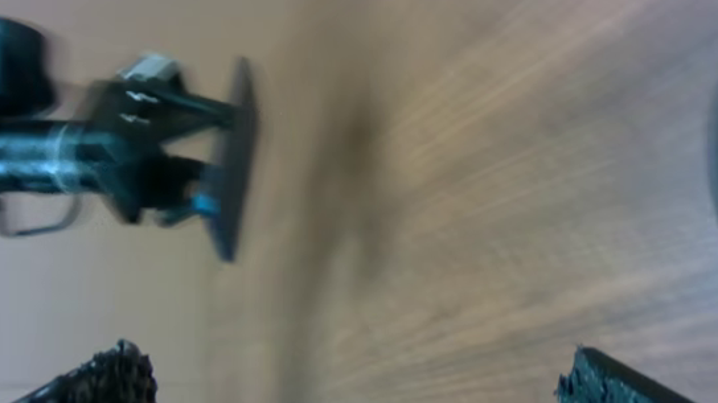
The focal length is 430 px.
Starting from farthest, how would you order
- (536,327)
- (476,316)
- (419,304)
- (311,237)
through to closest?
(311,237) → (419,304) → (476,316) → (536,327)

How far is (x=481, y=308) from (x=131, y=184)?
256mm

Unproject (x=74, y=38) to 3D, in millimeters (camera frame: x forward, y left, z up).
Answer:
(840, 551, 315)

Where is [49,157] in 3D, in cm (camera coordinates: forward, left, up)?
(29.4, 21.1, 3.0)

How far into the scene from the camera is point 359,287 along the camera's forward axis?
1.229 ft

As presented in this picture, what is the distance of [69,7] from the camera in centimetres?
76.7

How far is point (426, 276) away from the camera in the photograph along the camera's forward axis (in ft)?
0.965

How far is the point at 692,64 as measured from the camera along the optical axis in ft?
0.546

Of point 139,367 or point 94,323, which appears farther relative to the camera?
point 94,323

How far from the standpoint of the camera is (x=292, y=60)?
2.332 ft

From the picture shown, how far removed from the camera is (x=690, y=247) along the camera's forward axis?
155 millimetres

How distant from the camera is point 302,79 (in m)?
0.636

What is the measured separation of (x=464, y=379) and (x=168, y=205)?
0.255 meters

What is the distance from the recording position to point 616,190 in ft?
0.605

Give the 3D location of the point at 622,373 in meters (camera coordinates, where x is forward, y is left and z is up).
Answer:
(0.077, -0.049, -0.032)

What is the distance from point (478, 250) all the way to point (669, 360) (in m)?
0.113

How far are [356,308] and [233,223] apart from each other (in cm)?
13.9

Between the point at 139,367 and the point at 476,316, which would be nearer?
the point at 139,367

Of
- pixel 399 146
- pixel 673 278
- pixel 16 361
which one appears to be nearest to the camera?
pixel 673 278

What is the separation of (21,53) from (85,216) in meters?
0.710

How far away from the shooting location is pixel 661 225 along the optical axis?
0.166 metres

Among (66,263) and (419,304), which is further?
(66,263)

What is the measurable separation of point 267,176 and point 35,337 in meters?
0.571
